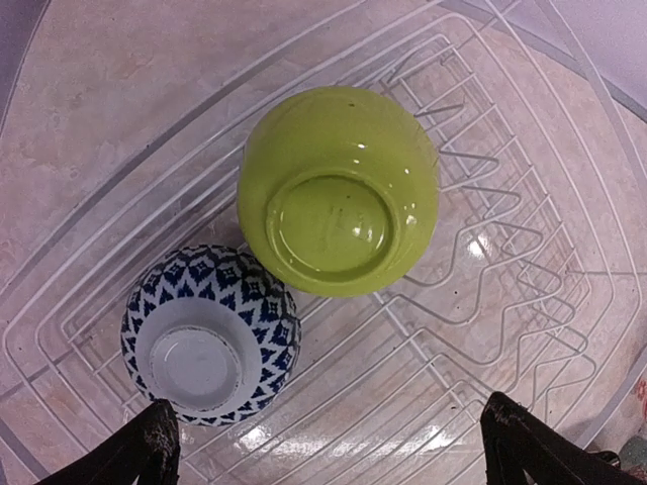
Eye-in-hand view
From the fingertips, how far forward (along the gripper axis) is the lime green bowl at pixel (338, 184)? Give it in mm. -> 78
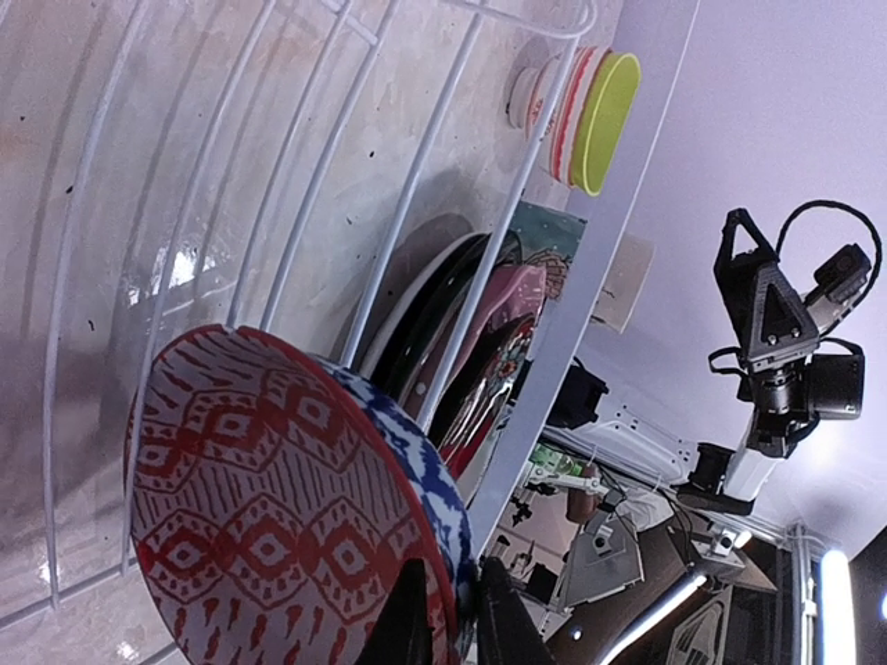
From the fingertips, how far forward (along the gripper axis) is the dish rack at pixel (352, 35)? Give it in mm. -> 131
